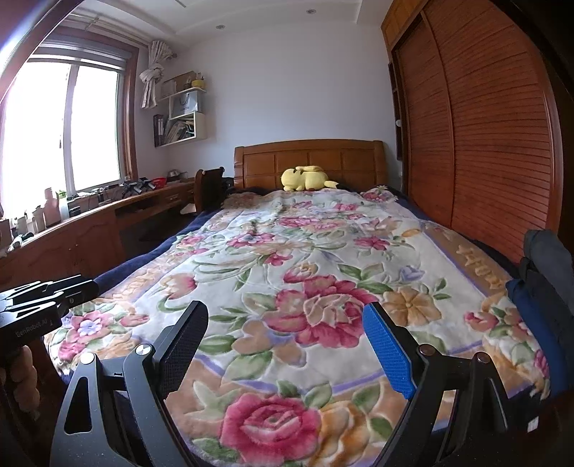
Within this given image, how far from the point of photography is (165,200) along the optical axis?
163.1cm

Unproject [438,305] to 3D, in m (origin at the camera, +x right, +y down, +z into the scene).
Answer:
(0.243, 0.096, 0.284)

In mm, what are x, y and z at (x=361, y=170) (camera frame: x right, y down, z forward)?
(664, -658, 1819)

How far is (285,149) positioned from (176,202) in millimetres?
1080

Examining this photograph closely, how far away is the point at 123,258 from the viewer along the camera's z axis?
1160mm

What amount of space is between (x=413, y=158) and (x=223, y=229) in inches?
56.38

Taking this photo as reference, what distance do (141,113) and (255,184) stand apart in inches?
56.92

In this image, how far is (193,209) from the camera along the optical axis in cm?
173.3

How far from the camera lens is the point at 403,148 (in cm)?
144.7

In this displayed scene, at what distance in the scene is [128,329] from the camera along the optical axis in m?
0.274

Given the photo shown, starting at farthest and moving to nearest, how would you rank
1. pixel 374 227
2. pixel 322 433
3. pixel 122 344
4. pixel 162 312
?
pixel 374 227, pixel 162 312, pixel 122 344, pixel 322 433

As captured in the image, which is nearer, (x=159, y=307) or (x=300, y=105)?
(x=159, y=307)

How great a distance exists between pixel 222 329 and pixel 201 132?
7.207 ft

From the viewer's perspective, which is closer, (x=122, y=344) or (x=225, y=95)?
(x=122, y=344)

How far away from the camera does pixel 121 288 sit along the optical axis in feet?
1.379

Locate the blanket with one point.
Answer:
(305, 273)

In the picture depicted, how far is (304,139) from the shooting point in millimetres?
1913

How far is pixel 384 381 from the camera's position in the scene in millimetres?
181
